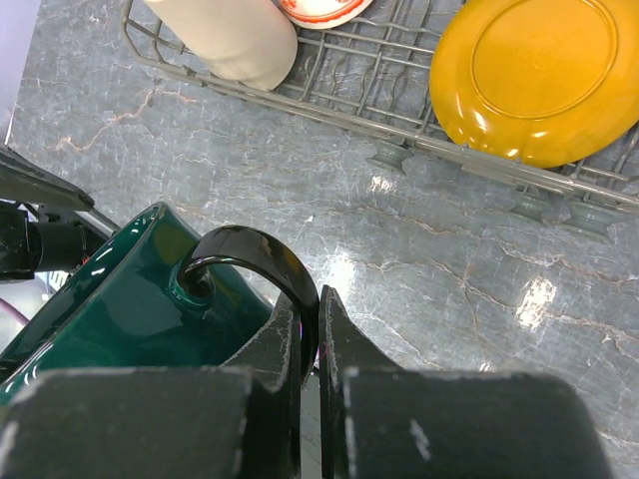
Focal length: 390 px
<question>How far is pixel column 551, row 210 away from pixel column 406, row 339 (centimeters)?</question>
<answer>15.4cm</answer>
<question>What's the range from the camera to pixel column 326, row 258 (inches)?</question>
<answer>14.6in</answer>
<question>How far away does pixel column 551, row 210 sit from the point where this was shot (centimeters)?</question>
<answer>29.1cm</answer>
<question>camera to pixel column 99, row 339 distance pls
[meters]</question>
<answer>0.105m</answer>
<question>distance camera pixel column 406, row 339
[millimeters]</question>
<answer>338mm</answer>
